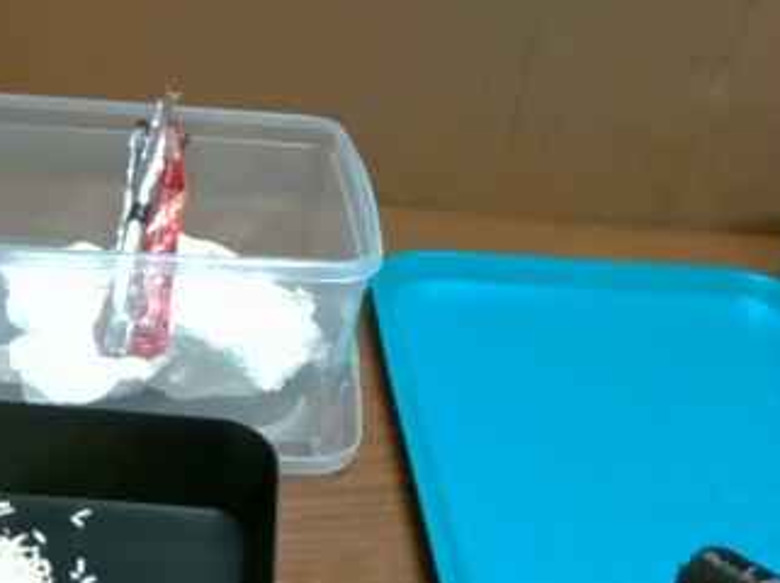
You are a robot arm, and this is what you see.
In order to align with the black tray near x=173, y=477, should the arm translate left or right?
Left
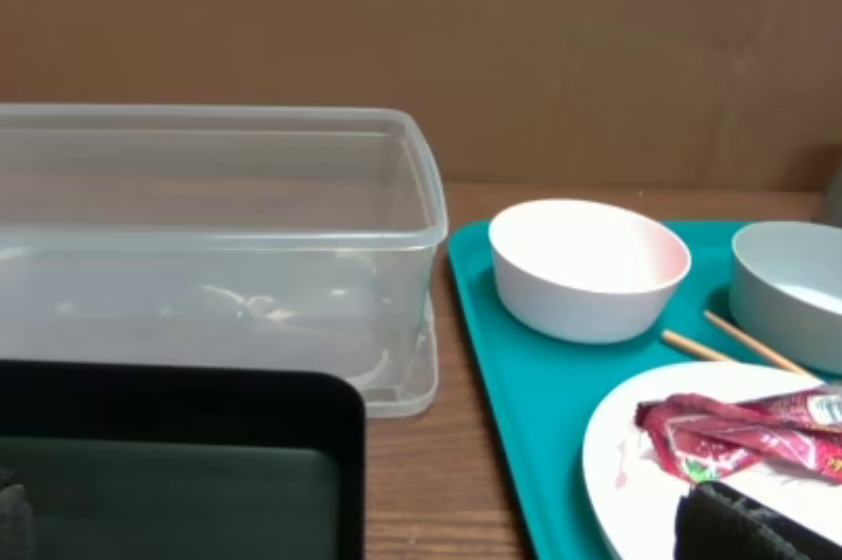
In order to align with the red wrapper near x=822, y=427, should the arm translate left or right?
Right
